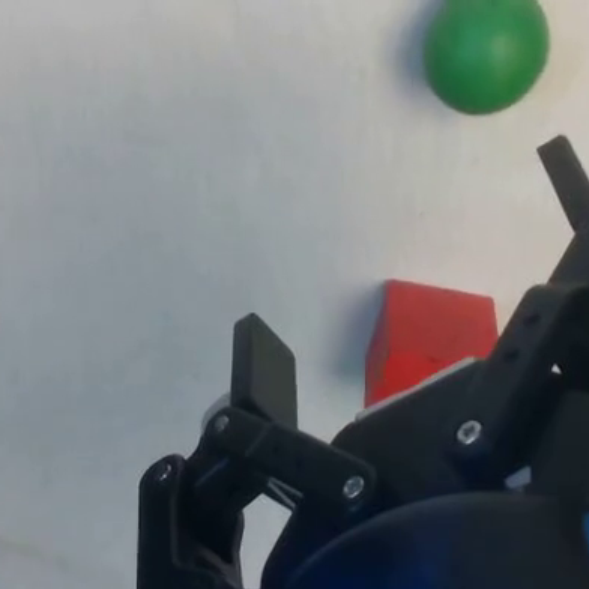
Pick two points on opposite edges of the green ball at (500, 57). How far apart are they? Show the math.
Actual span ≈ 4.2 cm
Edges: (422, 57), (547, 57)
Apparent span = 547 - 422 = 125 px
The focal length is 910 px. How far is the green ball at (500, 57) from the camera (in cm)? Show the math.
Distance = focal length × actual span / apparent span = 910 × 4.2 / 125 = 30.6 cm
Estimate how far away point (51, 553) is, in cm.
56.8
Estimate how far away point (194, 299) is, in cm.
42.9
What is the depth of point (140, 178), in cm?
38.9
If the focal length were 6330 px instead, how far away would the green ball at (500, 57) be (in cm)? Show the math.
Distance = focal length × actual span / apparent span = 6330 × 4.2 / 125 = 212.7 cm
